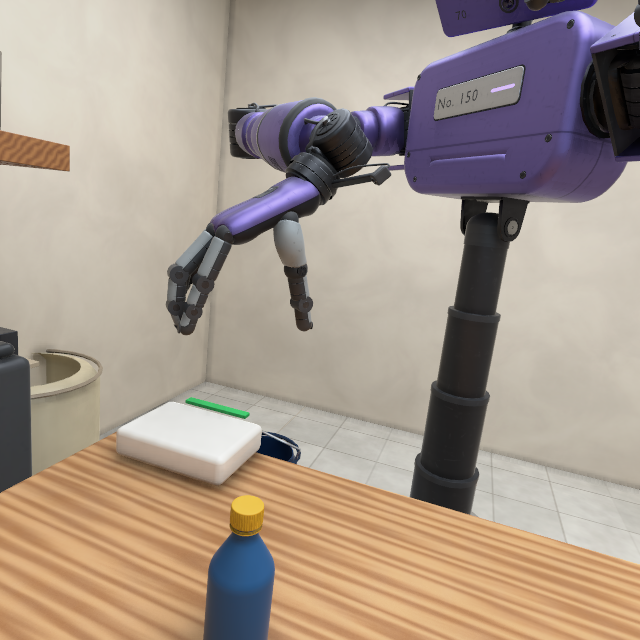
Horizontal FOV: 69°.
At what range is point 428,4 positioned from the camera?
8.128 ft

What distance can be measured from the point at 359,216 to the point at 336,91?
73.4cm

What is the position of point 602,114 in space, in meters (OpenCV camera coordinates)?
(0.509, -0.370, 0.832)

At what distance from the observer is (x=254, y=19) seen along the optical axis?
280.0 centimetres

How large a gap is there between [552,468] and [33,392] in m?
2.63

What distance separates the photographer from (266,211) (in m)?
0.69

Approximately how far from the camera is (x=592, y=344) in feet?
8.16

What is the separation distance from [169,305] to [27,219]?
1.51m

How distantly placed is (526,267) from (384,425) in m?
1.27

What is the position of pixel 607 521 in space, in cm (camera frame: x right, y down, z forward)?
(136.5, 95.7, 219.4)

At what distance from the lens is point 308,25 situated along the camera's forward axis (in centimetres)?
270.1

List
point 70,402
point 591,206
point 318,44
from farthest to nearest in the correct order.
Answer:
1. point 318,44
2. point 591,206
3. point 70,402

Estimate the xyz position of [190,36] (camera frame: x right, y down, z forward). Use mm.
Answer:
(-714, -1563, 2547)

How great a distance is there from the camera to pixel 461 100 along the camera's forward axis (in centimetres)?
105.5

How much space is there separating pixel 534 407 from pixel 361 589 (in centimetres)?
235.9

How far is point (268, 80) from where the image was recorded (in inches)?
111.56

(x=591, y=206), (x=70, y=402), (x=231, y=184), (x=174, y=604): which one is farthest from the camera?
(x=231, y=184)

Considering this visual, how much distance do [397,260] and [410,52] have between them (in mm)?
1139

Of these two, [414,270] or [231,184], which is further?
[231,184]

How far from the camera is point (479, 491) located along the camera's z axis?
2.32 metres

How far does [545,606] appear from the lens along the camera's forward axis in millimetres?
603

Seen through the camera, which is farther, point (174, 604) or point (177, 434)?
point (177, 434)

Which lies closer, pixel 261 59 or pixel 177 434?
pixel 177 434
